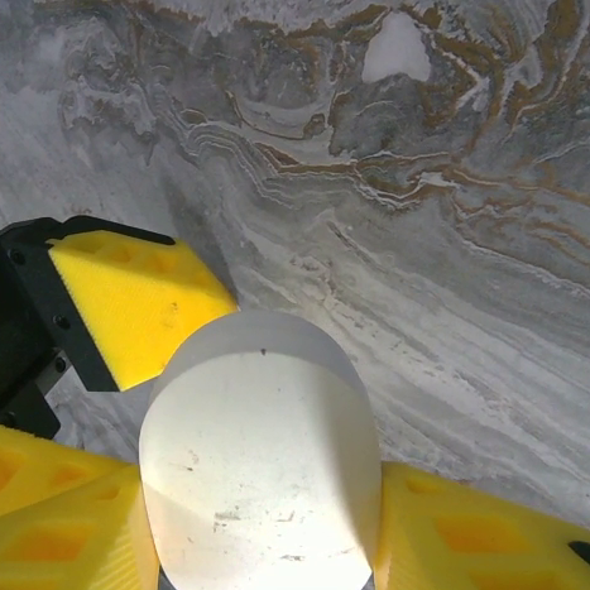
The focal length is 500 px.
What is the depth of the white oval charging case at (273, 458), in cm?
8.1
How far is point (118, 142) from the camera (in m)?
0.25
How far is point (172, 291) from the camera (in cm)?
14.4
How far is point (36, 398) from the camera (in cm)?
16.7
